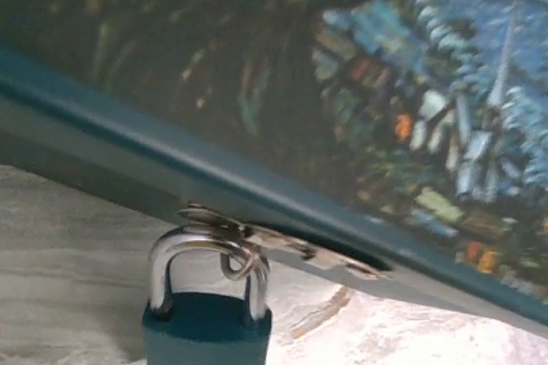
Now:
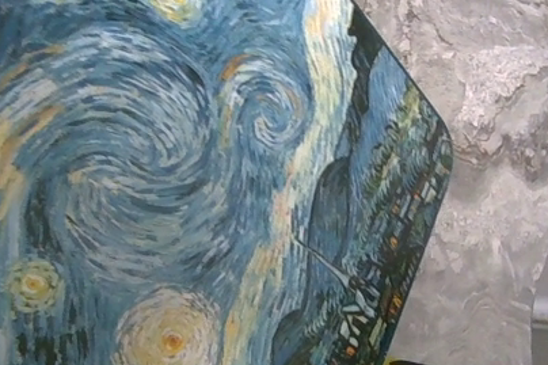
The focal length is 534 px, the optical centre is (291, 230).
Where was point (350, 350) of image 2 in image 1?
moved
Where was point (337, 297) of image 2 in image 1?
moved
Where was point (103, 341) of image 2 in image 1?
out of view
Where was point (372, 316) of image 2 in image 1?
moved
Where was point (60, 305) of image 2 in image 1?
out of view
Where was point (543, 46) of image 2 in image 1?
out of view
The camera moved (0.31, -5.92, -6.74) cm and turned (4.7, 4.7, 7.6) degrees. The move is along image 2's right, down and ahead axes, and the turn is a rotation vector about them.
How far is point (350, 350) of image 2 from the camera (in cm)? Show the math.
Match in image 1: it moved, so can't triangulate
Estimated depth ≈ 13.9 cm
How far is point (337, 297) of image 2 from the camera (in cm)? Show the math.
Match in image 1: it moved, so can't triangulate
Estimated depth ≈ 13.5 cm
